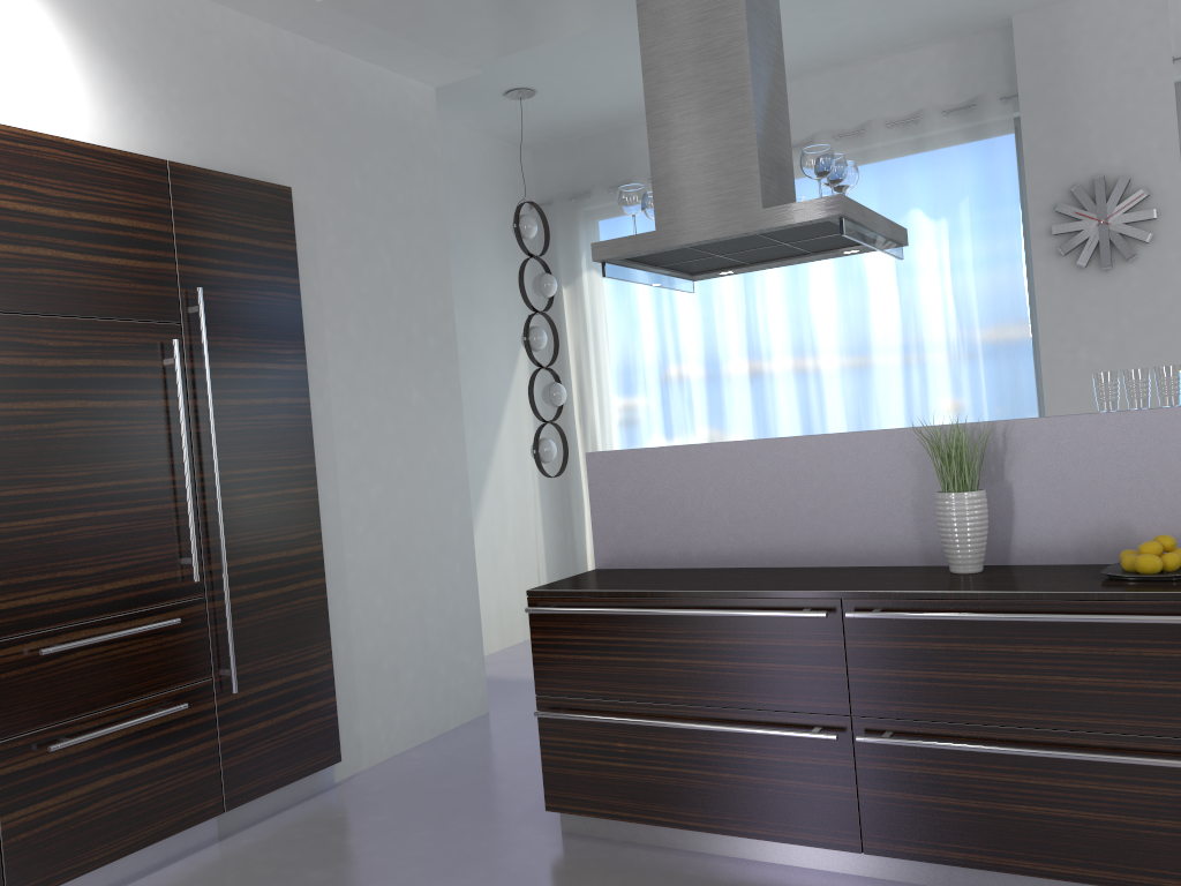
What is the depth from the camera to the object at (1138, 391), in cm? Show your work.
Edge pixels: (1136, 368), (1136, 409)
Real span across the view: about 12.0 cm
Span in pixels = 409 - 368 = 41 px
Focal length: about 1020 px
Distance = focal length * real span / span in pixels = 1020 * 12.0 / 41 = 298.5 cm
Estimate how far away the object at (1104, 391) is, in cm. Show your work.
Edge pixels: (1106, 371), (1106, 411)
Real span across the view: about 12.0 cm
Span in pixels = 411 - 371 = 40 px
Distance = focal length * real span / span in pixels = 1020 * 12.0 / 40 = 306.0 cm
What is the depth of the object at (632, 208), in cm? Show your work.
Edge pixels: (641, 184), (633, 233)
Real span across the view: about 19.7 cm
Span in pixels = sqrt((641 - 633)^2 + (233 - 184)^2) = 50 px
Distance = focal length * real span / span in pixels = 1020 * 19.7 / 50 = 401.9 cm
